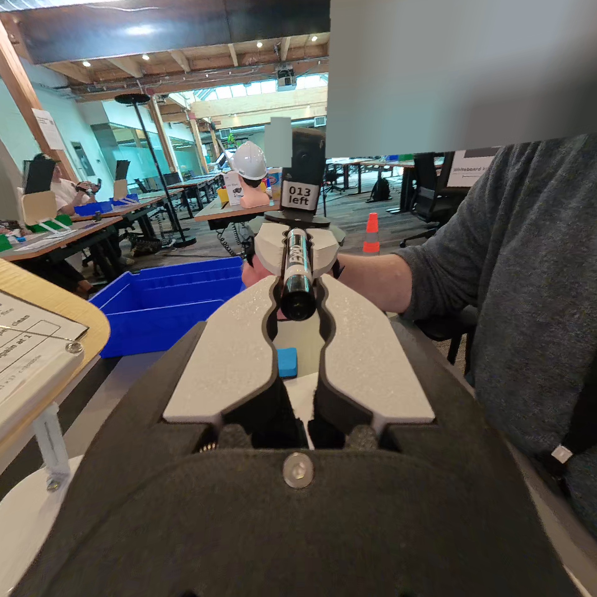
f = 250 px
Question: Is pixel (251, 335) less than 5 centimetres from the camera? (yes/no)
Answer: No.

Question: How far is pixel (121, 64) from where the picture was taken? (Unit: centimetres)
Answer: 475.2 centimetres.

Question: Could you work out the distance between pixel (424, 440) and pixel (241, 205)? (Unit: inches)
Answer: 73.7 inches.

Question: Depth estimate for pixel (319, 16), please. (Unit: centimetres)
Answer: 312.5 centimetres.

